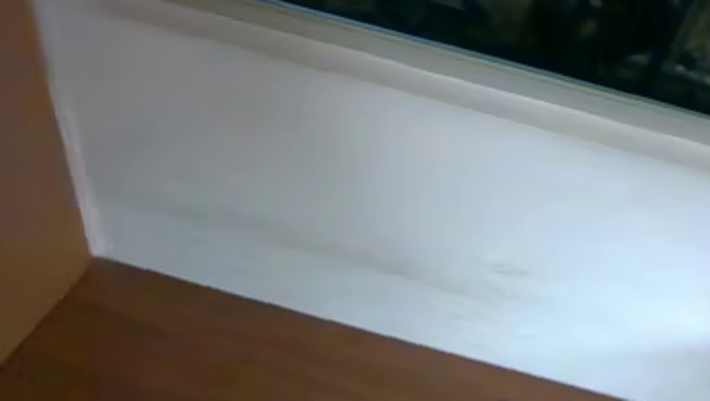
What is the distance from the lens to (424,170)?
0.62 meters

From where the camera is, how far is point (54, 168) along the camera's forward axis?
0.74 meters

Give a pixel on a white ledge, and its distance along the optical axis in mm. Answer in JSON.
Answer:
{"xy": [507, 236], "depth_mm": 638}

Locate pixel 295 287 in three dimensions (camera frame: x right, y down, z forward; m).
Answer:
(-0.072, 0.110, 0.791)

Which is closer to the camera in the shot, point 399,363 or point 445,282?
point 445,282

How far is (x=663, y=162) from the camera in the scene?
52.9 cm

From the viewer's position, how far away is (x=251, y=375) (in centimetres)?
75.3

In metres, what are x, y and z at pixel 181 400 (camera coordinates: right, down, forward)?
(-0.192, 0.225, 0.725)

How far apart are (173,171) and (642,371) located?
1.965 ft

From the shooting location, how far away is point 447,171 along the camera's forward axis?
2.000 ft

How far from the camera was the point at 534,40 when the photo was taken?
0.59 m

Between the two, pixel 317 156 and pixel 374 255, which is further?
pixel 374 255

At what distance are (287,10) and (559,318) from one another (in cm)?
44.3

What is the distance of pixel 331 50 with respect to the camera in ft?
1.86

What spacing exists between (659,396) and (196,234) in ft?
2.00

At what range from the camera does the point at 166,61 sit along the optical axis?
63.3cm

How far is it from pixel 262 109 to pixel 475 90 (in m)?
0.21

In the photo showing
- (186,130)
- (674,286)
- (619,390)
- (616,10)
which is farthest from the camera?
(619,390)
